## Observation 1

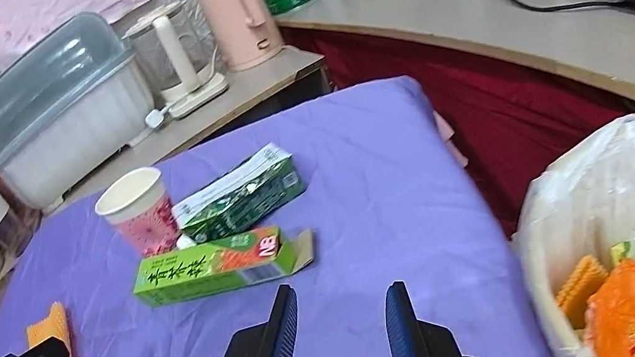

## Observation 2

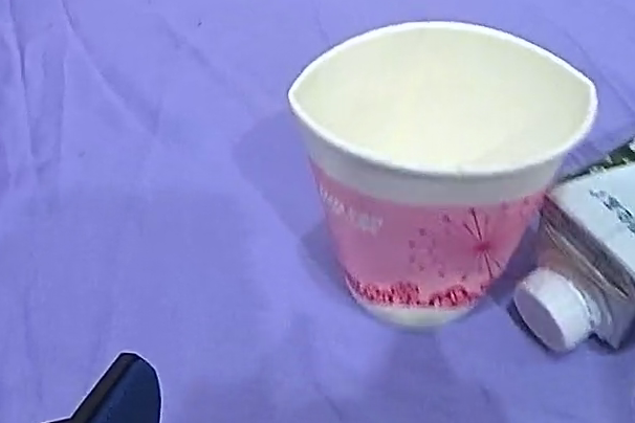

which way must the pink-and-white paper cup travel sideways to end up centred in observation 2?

left

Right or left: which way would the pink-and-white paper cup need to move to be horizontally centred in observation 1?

right

